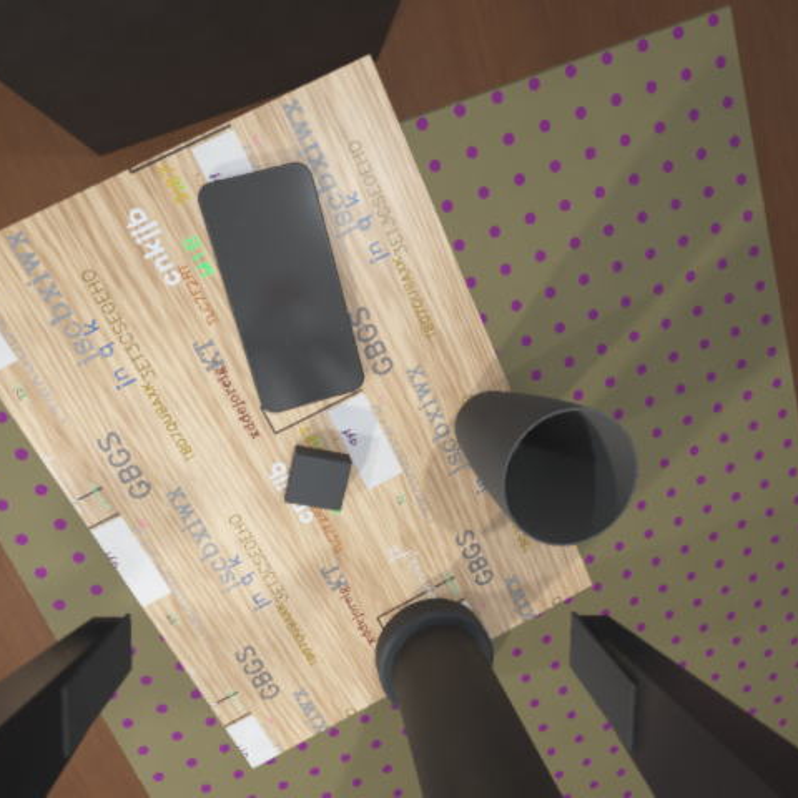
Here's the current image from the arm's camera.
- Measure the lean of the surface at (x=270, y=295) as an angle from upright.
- 90°
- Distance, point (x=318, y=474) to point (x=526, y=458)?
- 147mm
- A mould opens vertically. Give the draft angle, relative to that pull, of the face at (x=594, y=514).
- 2°
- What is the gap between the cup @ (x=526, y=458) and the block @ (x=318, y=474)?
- 75mm
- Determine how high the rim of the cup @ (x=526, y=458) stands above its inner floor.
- 108mm
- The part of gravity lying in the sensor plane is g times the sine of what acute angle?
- 16°
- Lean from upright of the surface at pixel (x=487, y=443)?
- 4°
